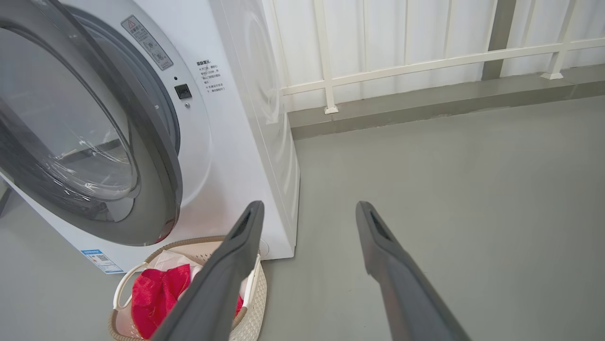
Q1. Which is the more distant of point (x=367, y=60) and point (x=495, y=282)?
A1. point (x=367, y=60)

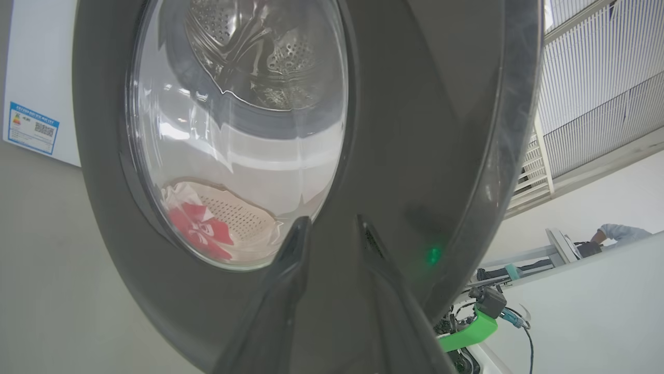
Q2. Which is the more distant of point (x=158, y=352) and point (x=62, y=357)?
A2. point (x=158, y=352)

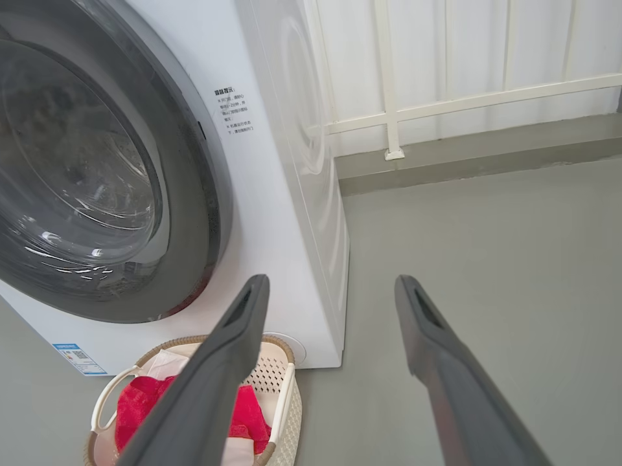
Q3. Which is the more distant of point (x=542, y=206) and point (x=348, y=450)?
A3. point (x=542, y=206)

